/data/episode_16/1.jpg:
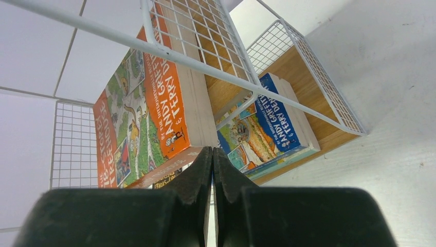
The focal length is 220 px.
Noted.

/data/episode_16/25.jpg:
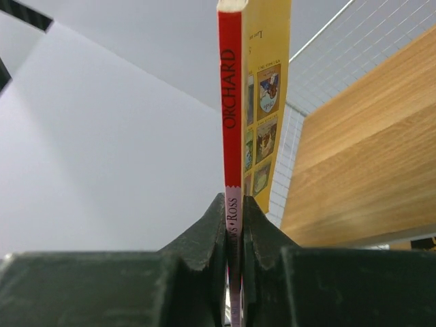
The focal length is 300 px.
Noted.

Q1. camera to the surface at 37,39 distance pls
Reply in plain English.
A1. The surface at 37,39 sits 95.6 cm from the camera.

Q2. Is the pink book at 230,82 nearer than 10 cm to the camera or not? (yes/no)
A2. yes

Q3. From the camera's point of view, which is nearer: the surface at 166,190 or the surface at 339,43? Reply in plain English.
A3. The surface at 166,190 and the surface at 339,43 differ in depth, and the closer of them is the surface at 339,43.

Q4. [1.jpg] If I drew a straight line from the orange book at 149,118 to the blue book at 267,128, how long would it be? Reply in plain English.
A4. The real-world distance between the orange book at 149,118 and the blue book at 267,128 is approximately 22.1 cm.

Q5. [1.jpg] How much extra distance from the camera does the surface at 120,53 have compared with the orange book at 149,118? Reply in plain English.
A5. The camera's distance to the surface at 120,53 is greater than its distance to the orange book at 149,118 by 14.0 cm.

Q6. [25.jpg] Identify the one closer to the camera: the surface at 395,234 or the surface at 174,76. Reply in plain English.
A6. Depth-wise, of the surface at 395,234 and the surface at 174,76, the nearer is the surface at 395,234.

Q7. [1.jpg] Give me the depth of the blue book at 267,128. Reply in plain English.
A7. The distance from the camera to the blue book at 267,128 is 35.7 cm.

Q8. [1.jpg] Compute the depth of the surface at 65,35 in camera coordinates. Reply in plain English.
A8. The camera is separated from the surface at 65,35 by 27.5 cm.

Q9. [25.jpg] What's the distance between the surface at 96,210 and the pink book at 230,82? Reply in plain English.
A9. Taking depth into account, the surface at 96,210 and the pink book at 230,82 are 79.4 cm apart.

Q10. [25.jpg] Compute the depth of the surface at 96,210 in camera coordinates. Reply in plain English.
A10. The surface at 96,210 has a depth from the camera of 79.0 cm.

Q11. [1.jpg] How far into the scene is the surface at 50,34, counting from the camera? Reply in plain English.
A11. The surface at 50,34 sits 26.8 cm from the camera.

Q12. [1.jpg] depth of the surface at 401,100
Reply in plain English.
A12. In camera coordinates, the surface at 401,100 has a depth of 28.3 cm.

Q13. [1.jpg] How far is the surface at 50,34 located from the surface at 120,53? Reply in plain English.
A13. Measured in 3D, the distance from the surface at 50,34 to the surface at 120,53 is 8.4 cm.

